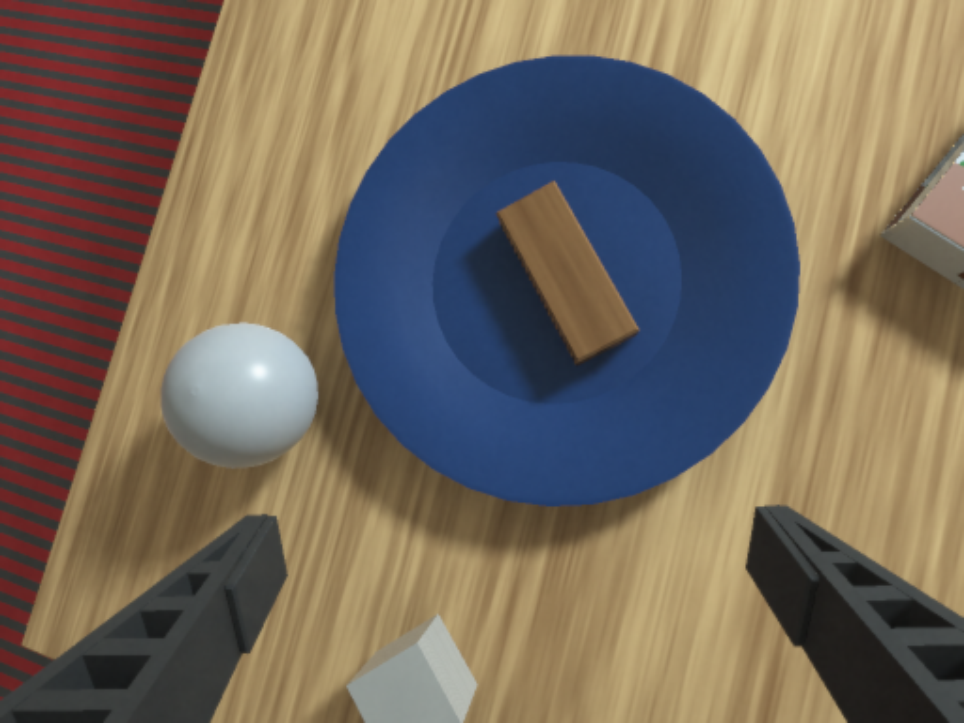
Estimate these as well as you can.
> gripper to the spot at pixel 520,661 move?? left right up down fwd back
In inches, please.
right by 0.4 in; down by 5.6 in; forward by 3.8 in
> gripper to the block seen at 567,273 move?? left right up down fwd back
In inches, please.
right by 1.2 in; up by 1.1 in; forward by 6.0 in
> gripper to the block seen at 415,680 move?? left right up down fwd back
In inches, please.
left by 1.4 in; down by 4.9 in; forward by 2.8 in
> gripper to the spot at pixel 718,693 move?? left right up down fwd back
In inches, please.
right by 3.7 in; down by 5.6 in; forward by 3.2 in
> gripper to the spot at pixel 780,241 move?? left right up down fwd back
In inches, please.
right by 4.7 in; up by 1.7 in; forward by 5.8 in
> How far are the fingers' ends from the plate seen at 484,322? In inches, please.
about 6.5 in
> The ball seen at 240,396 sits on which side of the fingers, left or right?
left
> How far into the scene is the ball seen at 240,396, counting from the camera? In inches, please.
about 8.9 in
